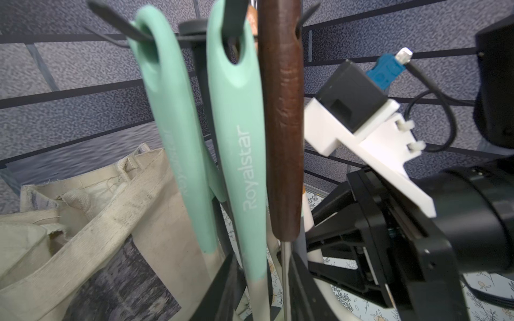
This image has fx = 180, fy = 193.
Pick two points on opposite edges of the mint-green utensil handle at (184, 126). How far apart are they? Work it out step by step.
True span: about 1.7 cm
Opposite edges: (160, 135), (198, 122)
Span in the image = sqrt((198 - 160)^2 + (135 - 122)^2) = 40 px
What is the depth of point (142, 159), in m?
0.26
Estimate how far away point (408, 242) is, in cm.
9.6
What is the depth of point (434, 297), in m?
0.09
